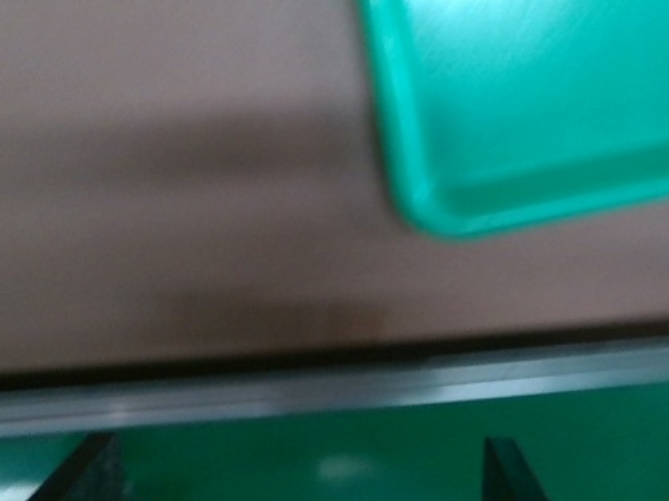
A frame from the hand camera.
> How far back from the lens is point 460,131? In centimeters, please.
About 28.3 cm.
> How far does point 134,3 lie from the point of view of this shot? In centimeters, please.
About 26.4 cm.
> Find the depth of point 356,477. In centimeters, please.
It's 25.9 cm away.
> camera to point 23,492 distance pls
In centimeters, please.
It's roughly 25.9 cm from the lens.
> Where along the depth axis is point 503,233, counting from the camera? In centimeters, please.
That's 29.9 cm.
